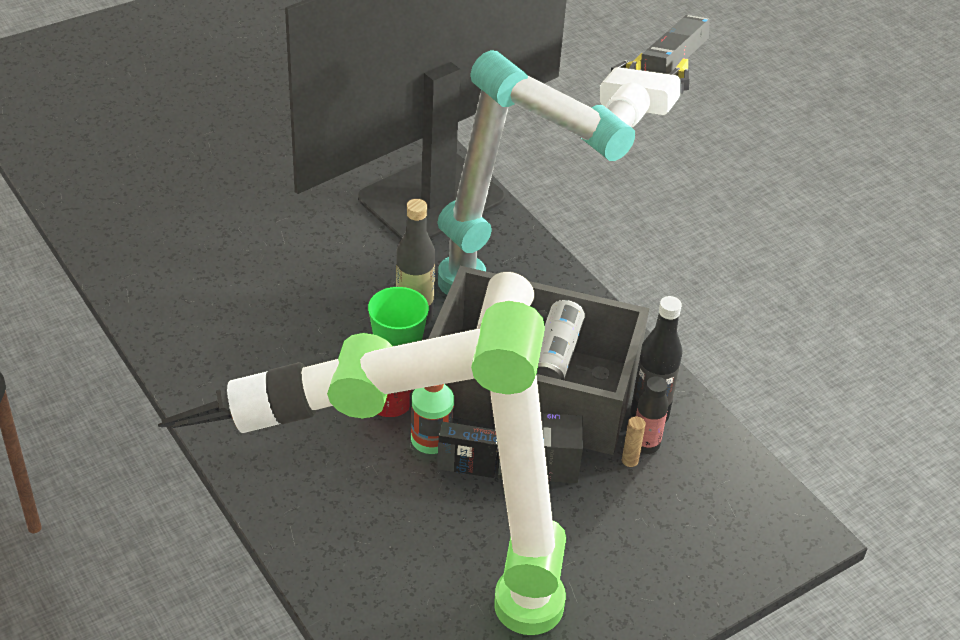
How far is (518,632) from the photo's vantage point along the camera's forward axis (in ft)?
6.411

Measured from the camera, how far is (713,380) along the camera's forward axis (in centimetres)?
348.4

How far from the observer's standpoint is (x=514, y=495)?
179.1 cm

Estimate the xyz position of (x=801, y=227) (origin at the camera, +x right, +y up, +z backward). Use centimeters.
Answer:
(85.0, 24.5, -389.8)

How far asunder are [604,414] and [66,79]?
1305mm

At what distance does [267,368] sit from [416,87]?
516 mm

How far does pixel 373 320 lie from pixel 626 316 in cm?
38.5

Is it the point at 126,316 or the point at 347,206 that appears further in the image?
the point at 347,206

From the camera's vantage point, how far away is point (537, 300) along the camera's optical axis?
7.476 feet

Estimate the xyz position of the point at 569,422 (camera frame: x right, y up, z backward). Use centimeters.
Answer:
(12.9, -14.8, -212.6)

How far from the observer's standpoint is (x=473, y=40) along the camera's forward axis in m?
2.410

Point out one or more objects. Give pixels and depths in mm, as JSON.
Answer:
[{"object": "cylinder", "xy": [633, 441], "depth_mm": 2132}, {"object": "monitor", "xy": [403, 88], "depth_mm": 2368}]

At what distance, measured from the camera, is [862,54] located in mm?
4491

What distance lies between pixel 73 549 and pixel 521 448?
64.18 inches

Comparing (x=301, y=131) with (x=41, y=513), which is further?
(x=41, y=513)

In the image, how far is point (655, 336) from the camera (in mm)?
2125

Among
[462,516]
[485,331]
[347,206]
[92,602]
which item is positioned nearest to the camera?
[485,331]

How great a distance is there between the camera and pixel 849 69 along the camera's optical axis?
4431 mm
